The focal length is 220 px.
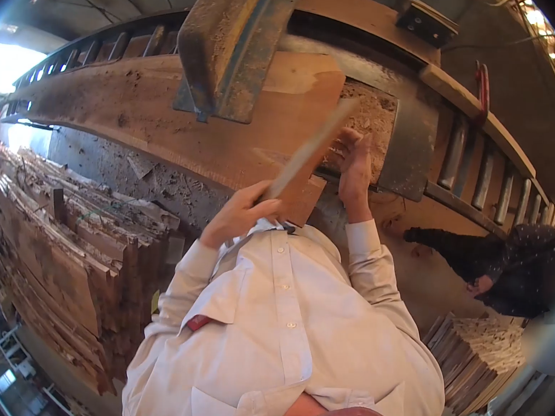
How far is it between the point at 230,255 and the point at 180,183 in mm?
1271

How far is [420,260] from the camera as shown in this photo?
1.476 metres

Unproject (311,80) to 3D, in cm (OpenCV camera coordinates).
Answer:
(8.7, -32.7, 48.5)

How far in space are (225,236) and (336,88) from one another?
44.0cm

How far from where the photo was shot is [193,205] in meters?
1.510

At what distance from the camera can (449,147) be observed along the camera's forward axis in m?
0.557

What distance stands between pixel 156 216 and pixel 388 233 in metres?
1.657

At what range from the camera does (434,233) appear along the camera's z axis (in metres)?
1.174

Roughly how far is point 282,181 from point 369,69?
454 mm

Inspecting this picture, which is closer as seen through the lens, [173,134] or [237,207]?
[237,207]

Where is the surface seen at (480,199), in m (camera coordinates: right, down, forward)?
(0.747, -0.047, 0.545)

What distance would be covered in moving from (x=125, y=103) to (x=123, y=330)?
39.50 inches

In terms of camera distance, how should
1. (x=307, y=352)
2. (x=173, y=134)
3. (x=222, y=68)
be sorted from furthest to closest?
(x=173, y=134) → (x=222, y=68) → (x=307, y=352)

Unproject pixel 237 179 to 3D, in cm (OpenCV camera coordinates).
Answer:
(-9.5, -6.9, 52.3)

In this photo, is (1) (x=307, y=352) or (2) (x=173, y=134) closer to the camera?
(1) (x=307, y=352)

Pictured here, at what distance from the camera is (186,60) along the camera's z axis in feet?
0.845

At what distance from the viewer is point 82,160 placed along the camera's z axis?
1.532 m

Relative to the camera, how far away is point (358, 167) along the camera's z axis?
1.203 ft

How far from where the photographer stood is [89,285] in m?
0.511

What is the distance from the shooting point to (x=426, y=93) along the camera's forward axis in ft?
1.662

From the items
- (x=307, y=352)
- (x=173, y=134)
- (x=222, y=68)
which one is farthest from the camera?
(x=173, y=134)

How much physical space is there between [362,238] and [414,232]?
121.1 cm
